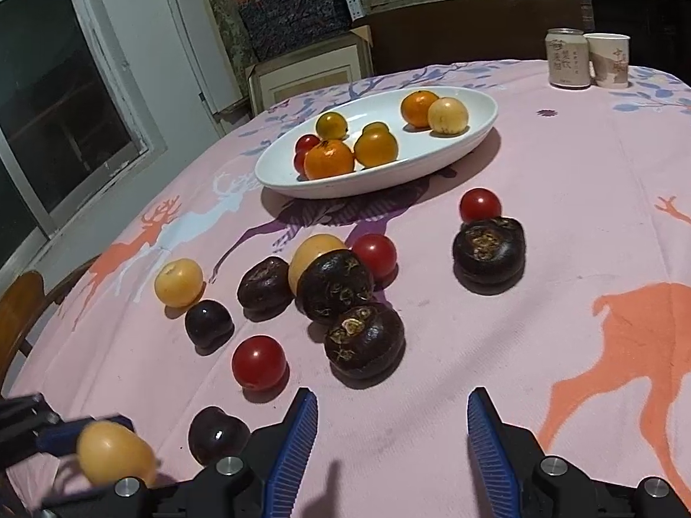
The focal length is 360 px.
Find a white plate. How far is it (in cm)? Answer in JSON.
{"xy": [426, 156], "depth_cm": 25.3}
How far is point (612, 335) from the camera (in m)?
0.155
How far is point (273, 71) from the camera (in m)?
1.350
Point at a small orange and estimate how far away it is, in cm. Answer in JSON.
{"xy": [331, 159], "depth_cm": 29.1}
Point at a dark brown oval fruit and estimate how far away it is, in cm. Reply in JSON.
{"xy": [363, 343], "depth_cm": 17.0}
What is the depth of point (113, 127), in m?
1.023
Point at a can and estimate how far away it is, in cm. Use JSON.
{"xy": [567, 47], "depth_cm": 37.3}
